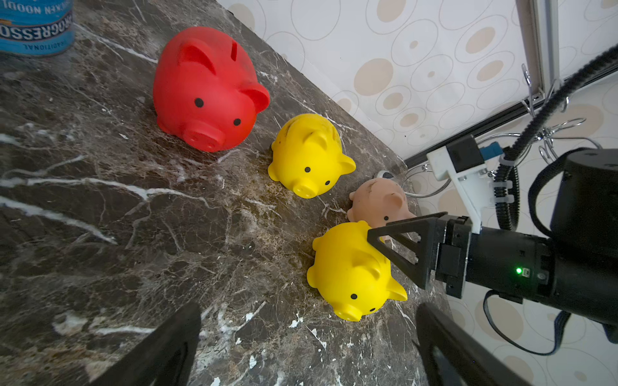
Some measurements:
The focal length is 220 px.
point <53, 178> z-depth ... 17 cm
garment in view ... False
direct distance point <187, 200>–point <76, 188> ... 8 cm
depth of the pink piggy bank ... 39 cm
